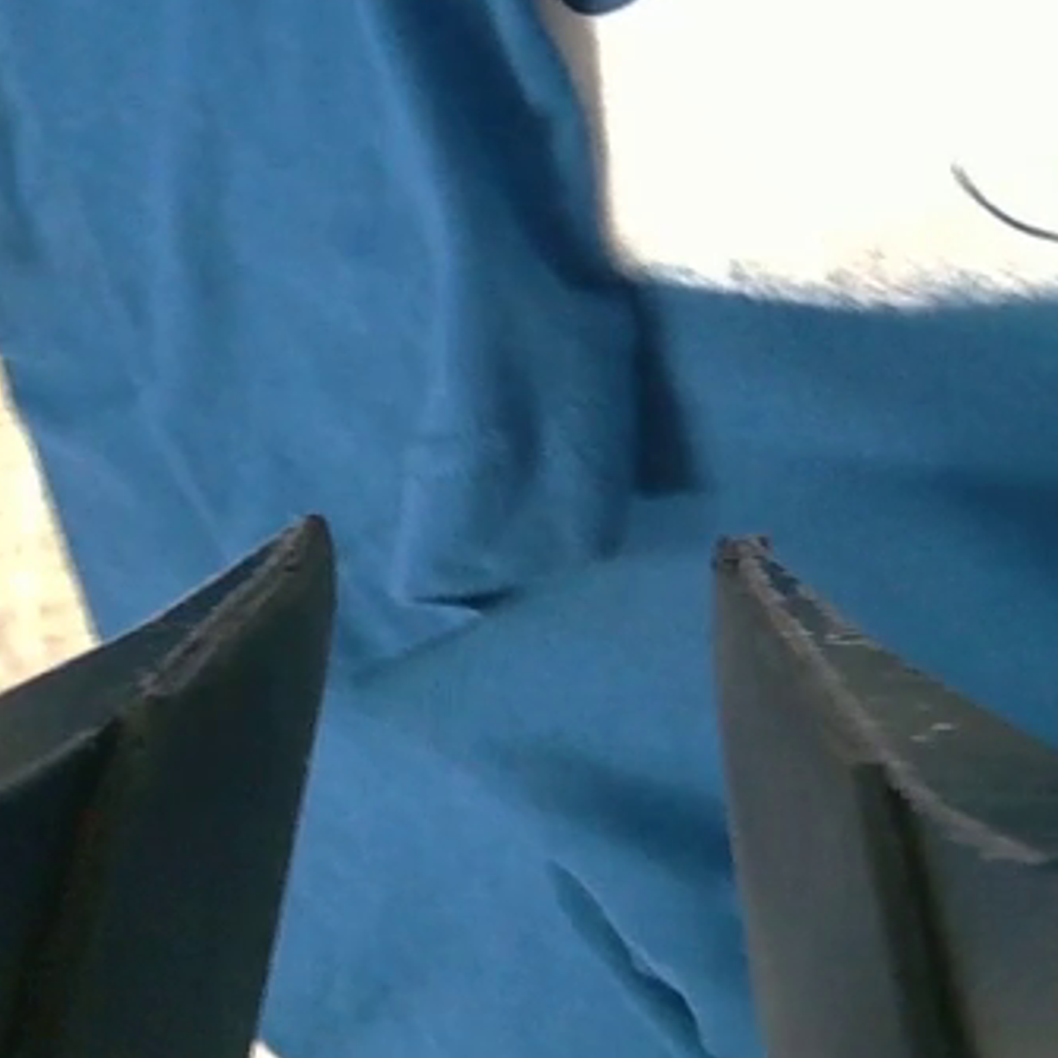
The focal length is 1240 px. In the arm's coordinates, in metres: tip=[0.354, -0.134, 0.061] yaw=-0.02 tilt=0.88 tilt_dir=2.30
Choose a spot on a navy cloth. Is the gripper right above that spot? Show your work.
Navy cloth: pixel (292, 127)
Where the gripper would land: (736, 468)
Gap right in the image ≈ -0.106 m
Gap up in the image ≈ 0.045 m
Image right, in the arm's axes = (cos(yaw), sin(yaw)) = (cos(-0.02), sin(-0.02)) = (1.000, -0.020)
Image up, in the arm's axes = (-sin(yaw), cos(yaw)) = (0.020, 1.000)
Move = gap right · image right + gap up · image up = -0.106 · (1.000, -0.020) + 0.045 · (0.020, 1.000) = (-0.105, 0.047) m
New position = tip + move = (0.354, -0.134) + (-0.105, 0.047) = (0.249, -0.087) m
Length of the move = √((-0.105)² + 0.047²) = 0.115 m
Lined up (within 0.02 m)? 0.115 ≥ 0.02, so no
